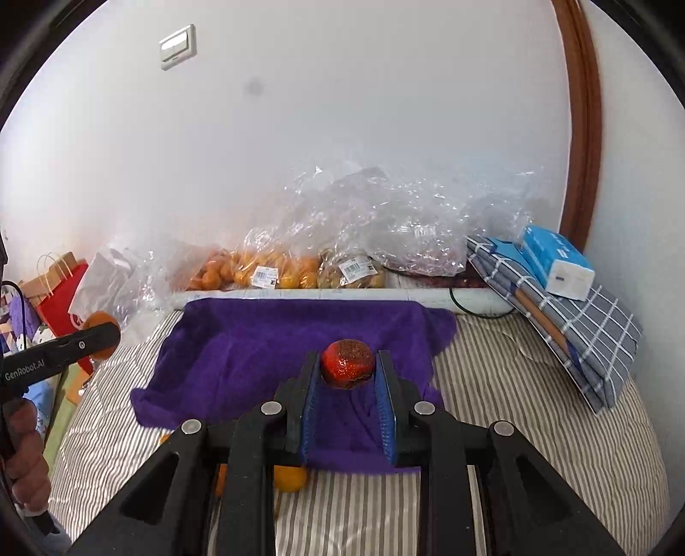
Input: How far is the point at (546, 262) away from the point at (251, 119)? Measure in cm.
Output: Straight line: 54.2 cm.
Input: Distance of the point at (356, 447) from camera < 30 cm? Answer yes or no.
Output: yes
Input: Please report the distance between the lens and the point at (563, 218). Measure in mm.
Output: Roughly 428 mm from the viewpoint.
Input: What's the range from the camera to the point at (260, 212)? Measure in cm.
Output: Depth: 47.2 cm.
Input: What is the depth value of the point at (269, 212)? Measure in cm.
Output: It's roughly 46.8 cm from the lens.
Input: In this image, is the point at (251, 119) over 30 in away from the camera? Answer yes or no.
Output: no
